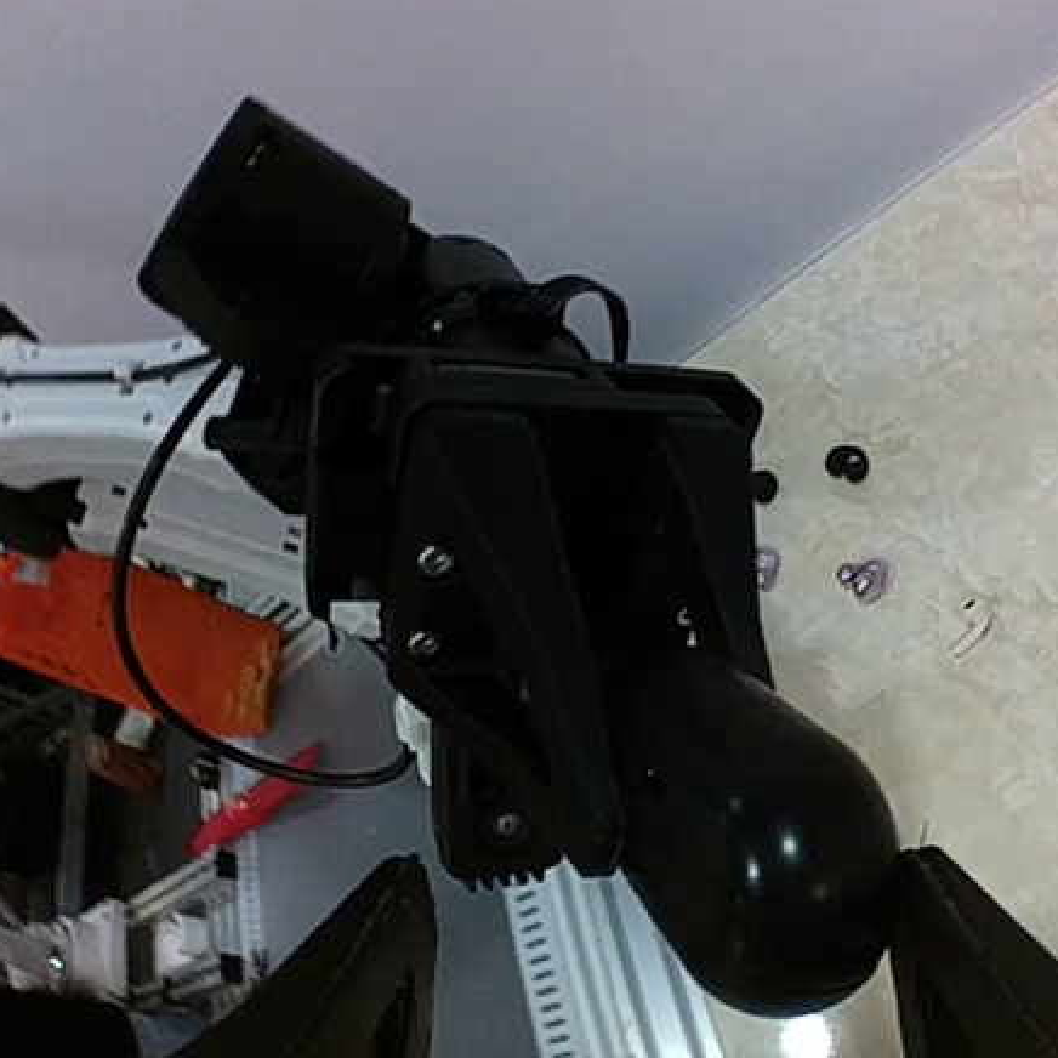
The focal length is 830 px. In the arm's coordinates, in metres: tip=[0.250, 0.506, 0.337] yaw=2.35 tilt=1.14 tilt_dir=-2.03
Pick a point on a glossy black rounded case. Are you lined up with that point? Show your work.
Glossy black rounded case: at (758, 865)
Where the gripper would land, going straight down: (675, 900)
Error right in the picture: about 0.016 m
Error up in the picture: about 0.003 m
Picture right, in the arm's axes = (cos(yaw), sin(yaw)) = (cos(2.35), sin(2.35)) = (-0.703, 0.711)
Picture up, in the arm's axes = (-sin(yaw), cos(yaw)) = (-0.711, -0.703)
Move = error right * picture right + error up * picture up = 0.016 * (-0.703, 0.711) + 0.003 * (-0.711, -0.703) = (-0.013, 0.009) m
Target = tip + move = (0.250, 0.506) + (-0.013, 0.009) = (0.237, 0.515) m
Length of the move = sqrt((-0.013)^2 + 0.009^2) = 0.016 m
Lined up (within 0.02 m)? 0.016 < 0.02, so yes
